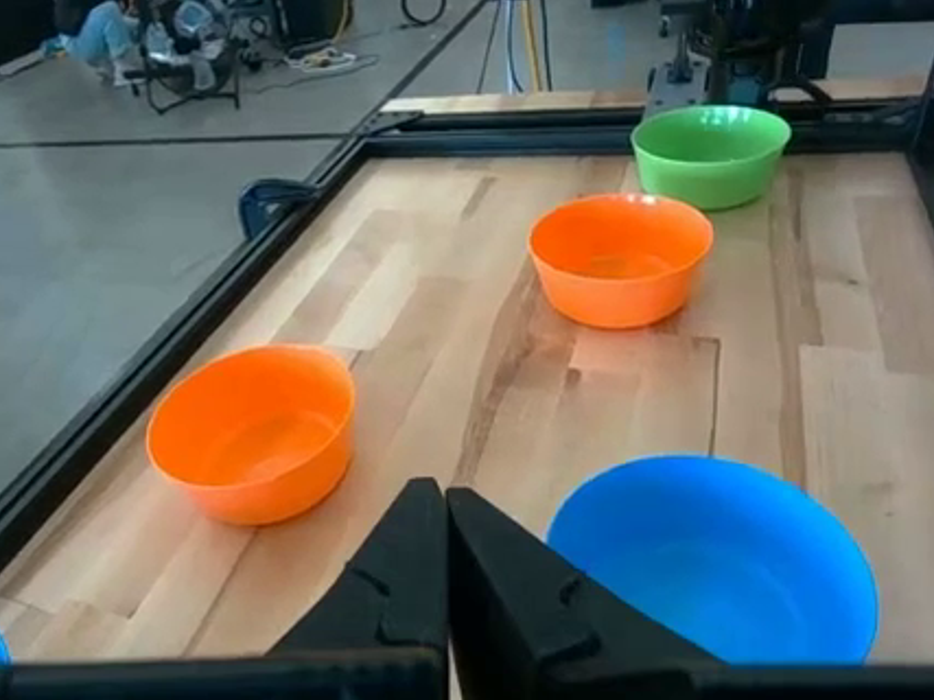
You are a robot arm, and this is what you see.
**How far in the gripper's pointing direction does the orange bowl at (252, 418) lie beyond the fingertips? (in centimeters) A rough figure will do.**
32cm ahead.

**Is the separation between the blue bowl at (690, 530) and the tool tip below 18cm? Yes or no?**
No.

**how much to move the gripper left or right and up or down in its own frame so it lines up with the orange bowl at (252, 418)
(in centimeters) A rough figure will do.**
Shift 10cm to the left and 11cm down.

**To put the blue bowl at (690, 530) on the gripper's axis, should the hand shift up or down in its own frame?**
Go down.

